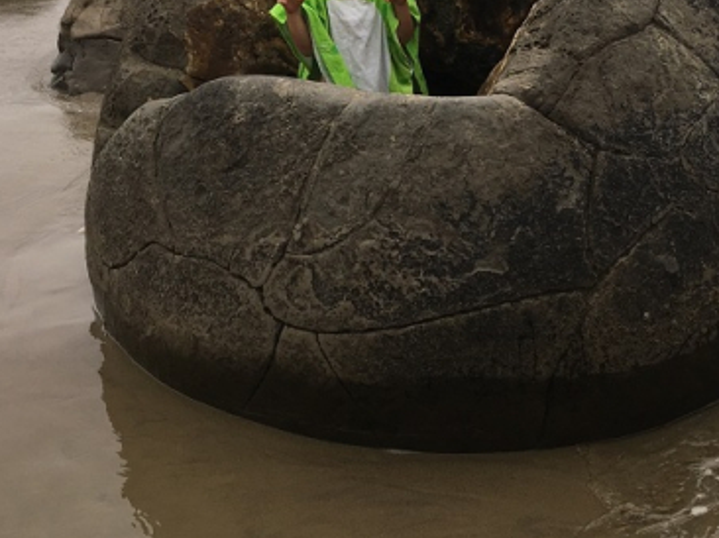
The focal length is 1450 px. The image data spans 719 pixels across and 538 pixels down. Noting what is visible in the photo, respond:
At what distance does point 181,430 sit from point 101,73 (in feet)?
10.5

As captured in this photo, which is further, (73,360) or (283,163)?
(73,360)

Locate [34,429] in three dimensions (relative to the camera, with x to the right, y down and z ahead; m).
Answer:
(-0.89, 0.43, 4.05)

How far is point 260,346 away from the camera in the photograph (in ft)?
12.3

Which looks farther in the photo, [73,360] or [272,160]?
[73,360]

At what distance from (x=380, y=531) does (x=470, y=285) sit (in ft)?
2.06

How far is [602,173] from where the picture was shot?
3.61 metres

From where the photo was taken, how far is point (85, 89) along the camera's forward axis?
6.71 metres

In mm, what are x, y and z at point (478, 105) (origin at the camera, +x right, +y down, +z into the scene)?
(298, -411, 3609)

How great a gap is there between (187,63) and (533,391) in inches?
65.9

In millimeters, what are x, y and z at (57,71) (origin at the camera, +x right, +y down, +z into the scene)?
(-1421, -932, 6841)

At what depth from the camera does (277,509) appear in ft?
12.0

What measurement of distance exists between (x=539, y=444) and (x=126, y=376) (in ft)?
4.05

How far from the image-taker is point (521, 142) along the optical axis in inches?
141

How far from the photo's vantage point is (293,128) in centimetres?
370

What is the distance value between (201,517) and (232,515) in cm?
8

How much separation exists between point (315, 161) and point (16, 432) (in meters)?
1.15

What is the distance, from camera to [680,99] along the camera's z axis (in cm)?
376

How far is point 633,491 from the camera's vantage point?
364 cm

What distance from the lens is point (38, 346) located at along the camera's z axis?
176 inches
